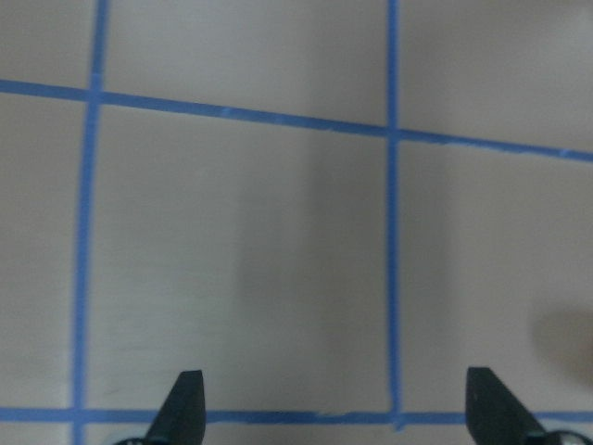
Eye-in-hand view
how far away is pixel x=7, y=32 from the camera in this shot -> Maybe 32.4 centimetres.
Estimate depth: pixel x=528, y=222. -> 36.8 centimetres, roughly.
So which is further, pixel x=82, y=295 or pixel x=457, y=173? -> Pixel x=457, y=173, I'd say.
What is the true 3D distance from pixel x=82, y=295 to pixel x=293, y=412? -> That's roughly 18.1 centimetres.
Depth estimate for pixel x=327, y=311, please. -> The depth is 33.9 centimetres.
